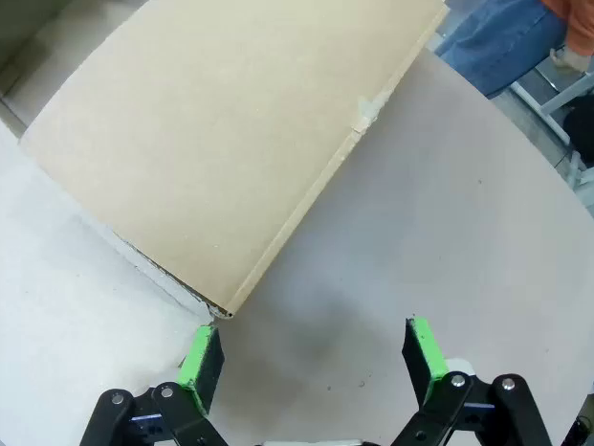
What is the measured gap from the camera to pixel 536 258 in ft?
0.951

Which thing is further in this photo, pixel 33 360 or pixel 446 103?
pixel 446 103

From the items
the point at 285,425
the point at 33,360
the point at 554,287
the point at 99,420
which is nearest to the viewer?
the point at 99,420

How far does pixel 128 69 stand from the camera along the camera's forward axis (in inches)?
5.10

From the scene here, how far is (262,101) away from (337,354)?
0.191m

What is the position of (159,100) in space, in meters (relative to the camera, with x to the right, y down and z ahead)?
(-0.059, -0.053, 0.134)

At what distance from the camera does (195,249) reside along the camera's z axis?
139mm

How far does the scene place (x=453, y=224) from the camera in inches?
11.09

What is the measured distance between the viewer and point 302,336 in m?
0.250

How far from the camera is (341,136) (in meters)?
0.163

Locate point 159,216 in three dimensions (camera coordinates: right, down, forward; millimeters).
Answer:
(-56, -3, 134)

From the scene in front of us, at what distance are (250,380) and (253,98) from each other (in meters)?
0.196

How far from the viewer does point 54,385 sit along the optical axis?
11.9 cm

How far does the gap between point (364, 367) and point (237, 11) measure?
253mm

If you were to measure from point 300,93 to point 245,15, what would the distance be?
0.049 meters

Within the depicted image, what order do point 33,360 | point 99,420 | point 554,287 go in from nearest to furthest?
point 99,420 → point 33,360 → point 554,287

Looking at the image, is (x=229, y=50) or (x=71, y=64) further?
(x=71, y=64)

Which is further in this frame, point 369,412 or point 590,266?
point 590,266

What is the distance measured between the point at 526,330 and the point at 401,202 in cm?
18.4

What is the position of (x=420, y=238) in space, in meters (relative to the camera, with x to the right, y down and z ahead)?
(0.102, 0.013, 0.275)

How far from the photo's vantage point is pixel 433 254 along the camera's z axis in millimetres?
275

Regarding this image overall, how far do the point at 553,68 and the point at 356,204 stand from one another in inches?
85.42

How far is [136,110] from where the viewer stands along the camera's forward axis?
0.131m
